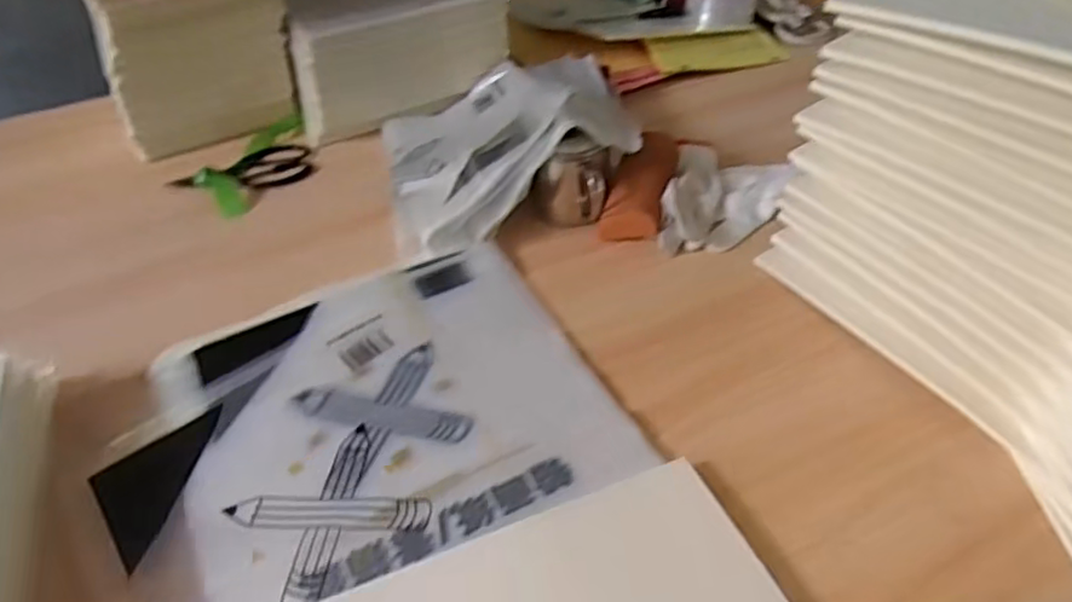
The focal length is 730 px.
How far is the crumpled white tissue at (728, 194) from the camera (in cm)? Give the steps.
Edges: (660, 198), (779, 198)
Real span ≈ 12.9 cm
Apparent span = 779 − 660 = 119 px
Depth = focal length × real span / apparent span = 730 × 12.9 / 119 = 79.1 cm
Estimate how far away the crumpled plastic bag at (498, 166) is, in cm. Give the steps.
Edges: (395, 241), (634, 120)
Real span ≈ 31.0 cm
Apparent span = √((634 − 395)² + (241 − 120)²) = 268 px
Depth = focal length × real span / apparent span = 730 × 31.0 / 268 = 84.4 cm
